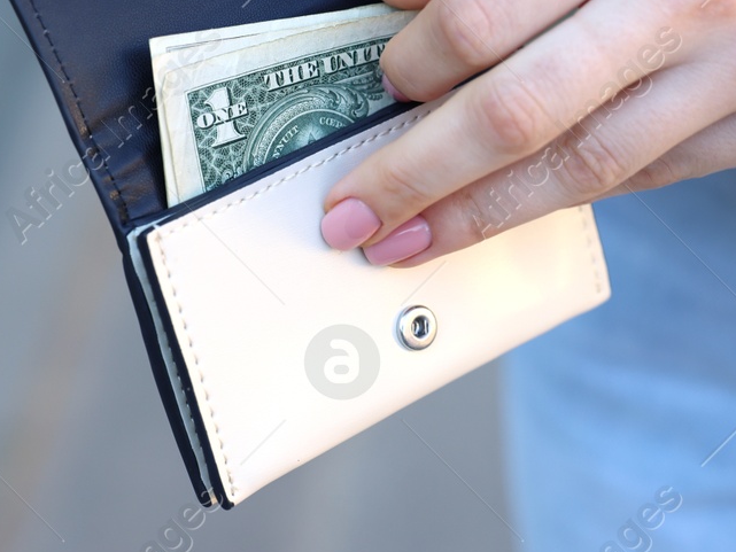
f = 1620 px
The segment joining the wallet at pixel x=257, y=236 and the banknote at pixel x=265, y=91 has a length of 0.033m.
